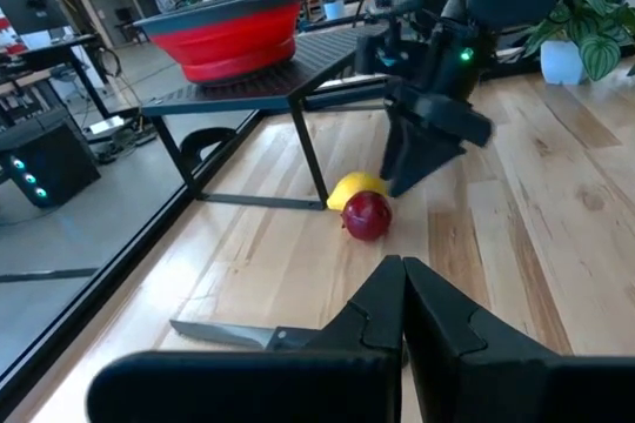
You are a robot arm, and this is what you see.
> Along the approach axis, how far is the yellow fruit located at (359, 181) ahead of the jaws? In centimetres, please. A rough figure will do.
30
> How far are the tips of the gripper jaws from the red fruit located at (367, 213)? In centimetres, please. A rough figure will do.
25
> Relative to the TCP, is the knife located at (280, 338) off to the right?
nope
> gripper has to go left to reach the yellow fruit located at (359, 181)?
yep
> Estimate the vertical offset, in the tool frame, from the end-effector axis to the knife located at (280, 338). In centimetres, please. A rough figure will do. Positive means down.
13
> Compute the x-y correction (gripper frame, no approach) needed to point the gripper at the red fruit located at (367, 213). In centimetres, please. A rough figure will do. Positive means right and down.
[-1, 7]
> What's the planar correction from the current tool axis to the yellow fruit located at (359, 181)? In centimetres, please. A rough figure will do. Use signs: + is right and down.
[-2, 5]
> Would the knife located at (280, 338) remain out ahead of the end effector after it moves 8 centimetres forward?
yep
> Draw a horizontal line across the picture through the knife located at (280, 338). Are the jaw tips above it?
yep
